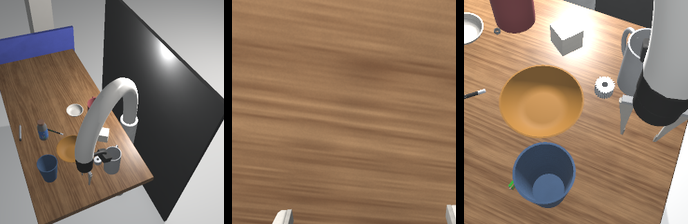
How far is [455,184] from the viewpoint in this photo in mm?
175

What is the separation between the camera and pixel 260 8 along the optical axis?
144 mm

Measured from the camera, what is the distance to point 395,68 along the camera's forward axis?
15.1 cm

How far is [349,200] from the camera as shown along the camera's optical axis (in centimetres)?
18.2

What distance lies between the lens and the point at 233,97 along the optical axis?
0.160 meters

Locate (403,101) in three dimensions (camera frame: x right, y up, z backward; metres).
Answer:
(0.026, 0.005, -0.157)

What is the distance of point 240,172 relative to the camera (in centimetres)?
17.7

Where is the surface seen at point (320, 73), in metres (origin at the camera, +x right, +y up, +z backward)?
(-0.009, 0.016, -0.154)

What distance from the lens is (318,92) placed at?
157 millimetres

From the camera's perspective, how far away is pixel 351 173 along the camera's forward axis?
0.175 meters

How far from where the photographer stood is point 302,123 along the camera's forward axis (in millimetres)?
164
